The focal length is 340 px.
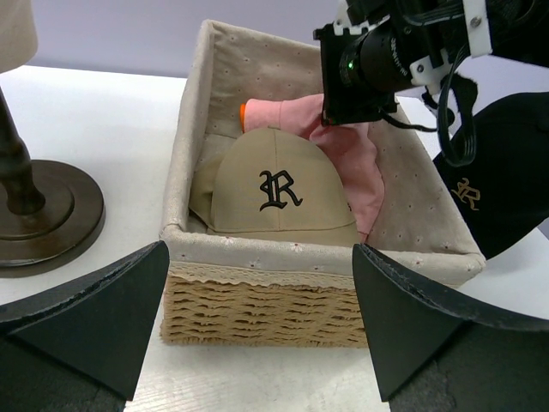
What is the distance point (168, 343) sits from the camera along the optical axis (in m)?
0.34

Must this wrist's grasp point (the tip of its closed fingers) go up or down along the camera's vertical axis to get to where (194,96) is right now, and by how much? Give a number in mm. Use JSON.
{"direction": "up", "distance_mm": 124}

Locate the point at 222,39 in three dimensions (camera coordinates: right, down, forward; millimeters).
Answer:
(-66, -226, 443)

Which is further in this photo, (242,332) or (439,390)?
(242,332)

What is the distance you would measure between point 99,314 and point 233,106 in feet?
1.53

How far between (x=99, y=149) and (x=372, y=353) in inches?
18.77

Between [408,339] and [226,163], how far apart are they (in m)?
0.32

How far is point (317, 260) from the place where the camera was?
0.775 feet

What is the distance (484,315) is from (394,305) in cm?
3.0

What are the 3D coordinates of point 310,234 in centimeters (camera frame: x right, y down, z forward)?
(3.7, 2.5, 33.9)

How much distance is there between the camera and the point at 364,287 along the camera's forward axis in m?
0.13

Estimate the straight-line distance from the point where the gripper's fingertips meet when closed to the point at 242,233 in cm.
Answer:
19.0

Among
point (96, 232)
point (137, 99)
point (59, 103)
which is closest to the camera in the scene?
point (96, 232)

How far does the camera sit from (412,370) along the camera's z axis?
0.09 metres

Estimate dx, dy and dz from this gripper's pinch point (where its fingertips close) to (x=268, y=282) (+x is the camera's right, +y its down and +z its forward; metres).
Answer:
(0.002, 0.037, 0.100)

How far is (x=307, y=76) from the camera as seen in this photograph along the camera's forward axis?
0.49m

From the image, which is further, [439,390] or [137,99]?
[137,99]

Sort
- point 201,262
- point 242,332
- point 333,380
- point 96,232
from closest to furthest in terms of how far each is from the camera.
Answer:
point 201,262, point 242,332, point 333,380, point 96,232

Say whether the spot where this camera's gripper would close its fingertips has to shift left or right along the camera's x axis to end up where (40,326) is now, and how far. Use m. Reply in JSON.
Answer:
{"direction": "left", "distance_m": 0.043}

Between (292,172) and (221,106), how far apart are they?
8.87 inches

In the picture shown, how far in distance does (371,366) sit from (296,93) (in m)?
0.39

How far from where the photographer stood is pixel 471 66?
80.9cm

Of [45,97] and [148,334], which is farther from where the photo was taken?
[45,97]

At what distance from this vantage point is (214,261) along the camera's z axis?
0.744 feet

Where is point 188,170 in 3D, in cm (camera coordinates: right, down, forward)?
(-6.5, -3.0, 25.9)

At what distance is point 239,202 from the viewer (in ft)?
1.14

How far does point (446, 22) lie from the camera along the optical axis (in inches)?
8.18
